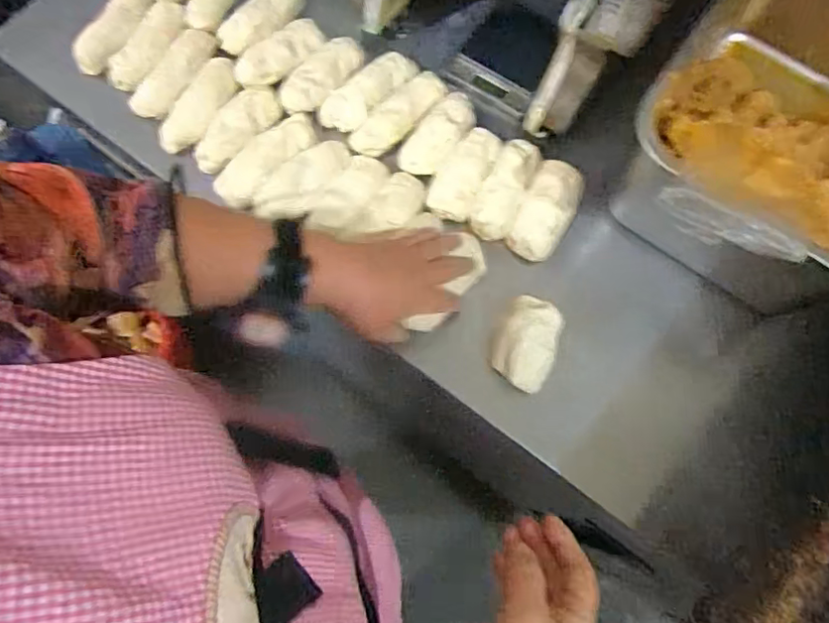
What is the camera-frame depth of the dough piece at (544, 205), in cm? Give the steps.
Opposite edges: (570, 164), (522, 258)
Physical size across the line of sight: about 11.0 cm
Size in the image = sqrt((570 - 522)^2 + (258 - 164)^2) = 106 px
Focal length: about 580 px
Depth = focal length * physical size / size in the image = 580 * 11.0 / 106 = 60.2 cm
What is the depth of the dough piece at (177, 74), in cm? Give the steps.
Opposite edges: (206, 32), (139, 116)
Physical size across the line of sight: about 11.7 cm
Size in the image = sqrt((206 - 139)^2 + (116 - 32)^2) = 107 px
Depth = focal length * physical size / size in the image = 580 * 11.7 / 107 = 63.4 cm
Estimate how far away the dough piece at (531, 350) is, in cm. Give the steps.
Opposite edges: (544, 300), (514, 388)
Physical size across the line of sight: about 8.9 cm
Size in the image = sqrt((544 - 514)^2 + (388 - 300)^2) = 93 px
Depth = focal length * physical size / size in the image = 580 * 8.9 / 93 = 55.5 cm
